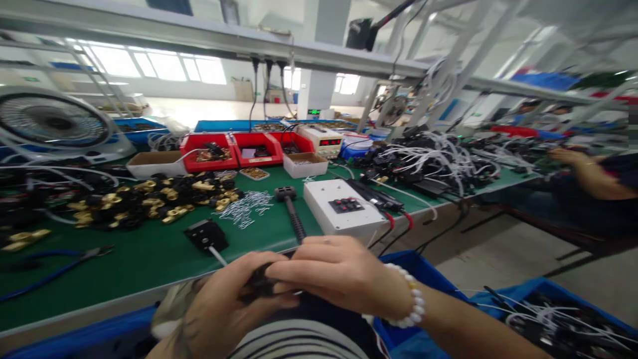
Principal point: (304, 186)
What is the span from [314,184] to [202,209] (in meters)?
0.301

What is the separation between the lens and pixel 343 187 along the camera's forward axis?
42.9 cm

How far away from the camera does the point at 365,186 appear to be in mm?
522

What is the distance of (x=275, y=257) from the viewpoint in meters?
0.155

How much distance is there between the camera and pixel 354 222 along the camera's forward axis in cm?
31.8

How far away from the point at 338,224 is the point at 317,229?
118mm

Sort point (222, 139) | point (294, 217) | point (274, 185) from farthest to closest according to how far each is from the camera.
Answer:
point (222, 139) > point (274, 185) > point (294, 217)

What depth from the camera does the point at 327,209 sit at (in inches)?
13.76

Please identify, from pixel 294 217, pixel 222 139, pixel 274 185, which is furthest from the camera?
pixel 222 139

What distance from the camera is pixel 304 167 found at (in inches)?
21.81

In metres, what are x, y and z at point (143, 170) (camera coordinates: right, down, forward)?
(-0.478, -0.062, 0.467)

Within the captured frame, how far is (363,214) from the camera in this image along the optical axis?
34.2cm

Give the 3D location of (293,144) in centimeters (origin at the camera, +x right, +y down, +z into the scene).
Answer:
(-5.0, -26.6, 76.9)

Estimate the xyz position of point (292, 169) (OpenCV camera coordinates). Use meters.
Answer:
(-0.038, -0.076, 0.552)

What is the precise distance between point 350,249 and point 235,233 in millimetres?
297

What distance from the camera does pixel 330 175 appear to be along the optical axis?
60.2cm

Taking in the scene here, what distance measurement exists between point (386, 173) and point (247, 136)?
646 mm

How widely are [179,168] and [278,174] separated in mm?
318

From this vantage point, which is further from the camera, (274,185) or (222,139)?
(222,139)

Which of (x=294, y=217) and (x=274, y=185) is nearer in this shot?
(x=294, y=217)

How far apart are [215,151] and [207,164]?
10.7 centimetres

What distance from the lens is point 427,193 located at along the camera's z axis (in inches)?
21.33
